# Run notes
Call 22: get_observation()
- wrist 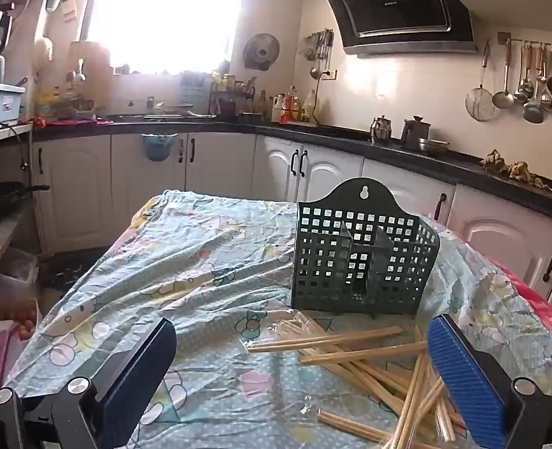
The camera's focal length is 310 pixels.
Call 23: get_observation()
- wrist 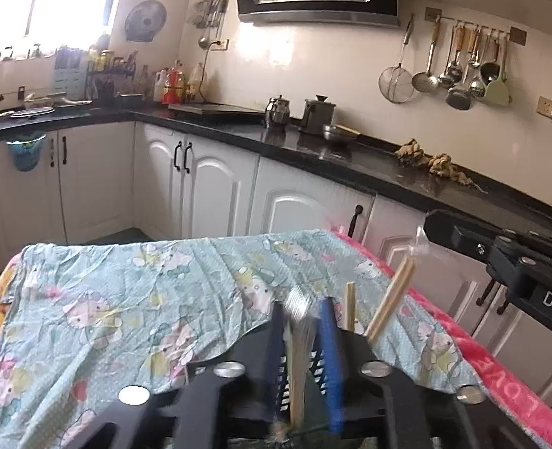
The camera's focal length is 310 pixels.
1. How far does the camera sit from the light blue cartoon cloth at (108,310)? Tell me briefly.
41.0 cm from the camera.
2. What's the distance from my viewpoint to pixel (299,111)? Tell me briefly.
I'd say 144.6 cm.
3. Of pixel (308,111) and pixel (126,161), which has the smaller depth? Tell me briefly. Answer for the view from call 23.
The closer one is pixel (308,111).
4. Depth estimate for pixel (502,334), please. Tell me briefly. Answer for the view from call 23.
About 60.6 cm from the camera.
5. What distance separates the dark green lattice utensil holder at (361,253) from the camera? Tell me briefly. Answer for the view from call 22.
It's roughly 35.5 cm from the lens.
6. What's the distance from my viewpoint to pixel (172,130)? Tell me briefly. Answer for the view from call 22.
It's roughly 148.6 cm from the lens.
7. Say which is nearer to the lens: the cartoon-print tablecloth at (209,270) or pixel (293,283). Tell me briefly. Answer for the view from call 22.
Pixel (293,283), by the look of it.
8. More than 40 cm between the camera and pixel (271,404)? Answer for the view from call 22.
no
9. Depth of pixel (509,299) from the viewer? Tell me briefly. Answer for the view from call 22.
Close to 42.0 cm.
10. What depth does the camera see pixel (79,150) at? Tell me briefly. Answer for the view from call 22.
Pixel (79,150) sits about 125.5 cm away.
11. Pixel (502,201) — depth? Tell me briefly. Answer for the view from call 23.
About 84.1 cm from the camera.
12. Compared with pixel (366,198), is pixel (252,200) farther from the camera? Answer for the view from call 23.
yes
